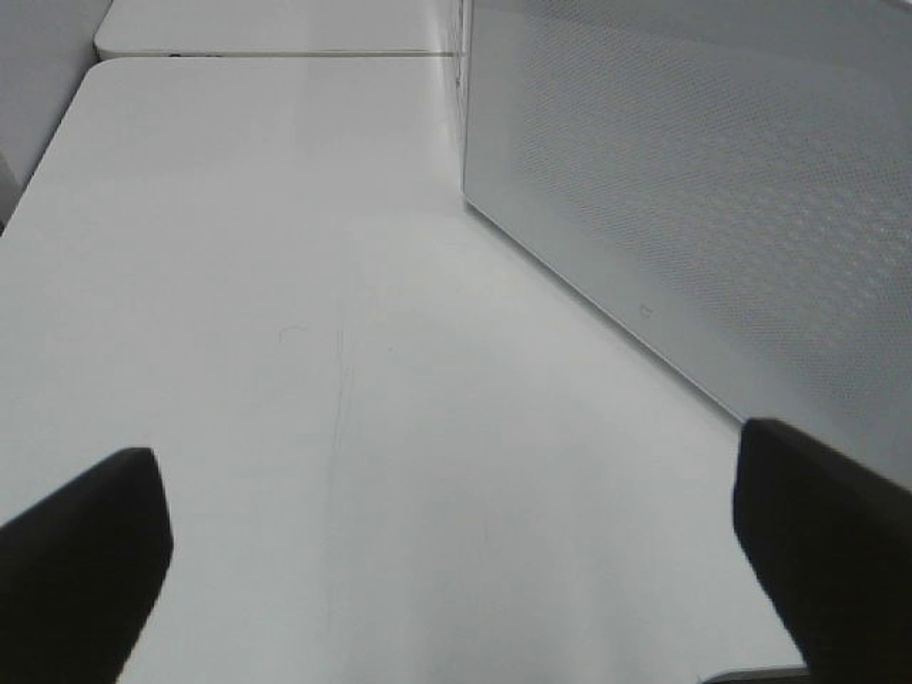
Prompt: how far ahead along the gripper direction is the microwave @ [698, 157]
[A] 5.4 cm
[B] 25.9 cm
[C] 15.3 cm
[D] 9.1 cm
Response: [B] 25.9 cm

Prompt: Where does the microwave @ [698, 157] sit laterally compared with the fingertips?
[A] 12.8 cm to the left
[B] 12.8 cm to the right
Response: [B] 12.8 cm to the right

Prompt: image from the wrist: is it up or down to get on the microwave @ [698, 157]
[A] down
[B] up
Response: [B] up

